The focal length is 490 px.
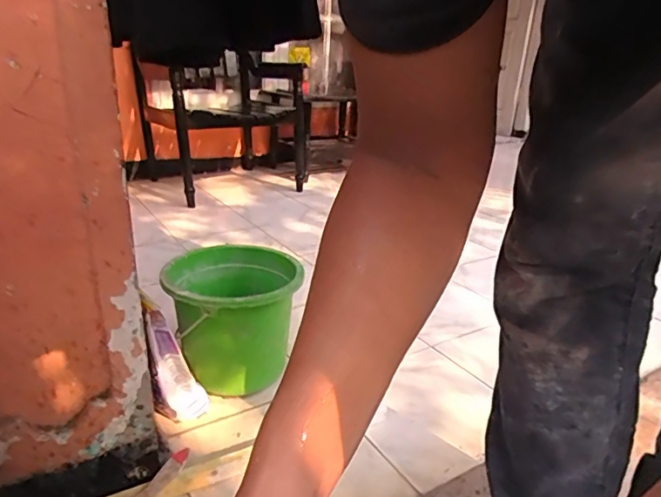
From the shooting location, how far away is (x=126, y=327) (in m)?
0.627

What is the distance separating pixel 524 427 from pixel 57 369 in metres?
0.562

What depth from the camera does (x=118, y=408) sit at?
2.168 feet

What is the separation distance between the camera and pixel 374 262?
325 mm

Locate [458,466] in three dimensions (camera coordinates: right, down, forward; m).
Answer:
(0.205, 0.353, 0.800)

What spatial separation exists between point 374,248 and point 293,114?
2162mm

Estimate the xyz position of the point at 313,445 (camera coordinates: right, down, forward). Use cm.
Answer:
(-1.0, 11.4, 28.2)

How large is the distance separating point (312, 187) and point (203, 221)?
0.700 m

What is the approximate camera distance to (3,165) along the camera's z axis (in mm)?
504

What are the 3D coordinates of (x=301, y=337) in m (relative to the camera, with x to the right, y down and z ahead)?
(-0.019, 0.059, 0.322)

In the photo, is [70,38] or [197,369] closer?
[70,38]

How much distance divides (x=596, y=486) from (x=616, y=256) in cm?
27.9

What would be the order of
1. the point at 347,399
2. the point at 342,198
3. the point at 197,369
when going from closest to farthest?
the point at 347,399 < the point at 342,198 < the point at 197,369

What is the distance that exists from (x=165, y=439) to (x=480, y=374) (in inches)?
26.41

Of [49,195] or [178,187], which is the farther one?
[178,187]

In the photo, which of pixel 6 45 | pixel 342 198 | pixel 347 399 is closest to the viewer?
pixel 347 399

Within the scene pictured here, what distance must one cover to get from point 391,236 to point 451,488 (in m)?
0.565

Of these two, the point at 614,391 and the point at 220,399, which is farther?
the point at 220,399

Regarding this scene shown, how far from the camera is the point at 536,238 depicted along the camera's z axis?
459 millimetres

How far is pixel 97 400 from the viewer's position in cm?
64.6

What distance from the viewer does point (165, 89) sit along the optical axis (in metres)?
2.478

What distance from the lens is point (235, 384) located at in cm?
90.0

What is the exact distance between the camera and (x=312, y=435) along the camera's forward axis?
0.929 feet
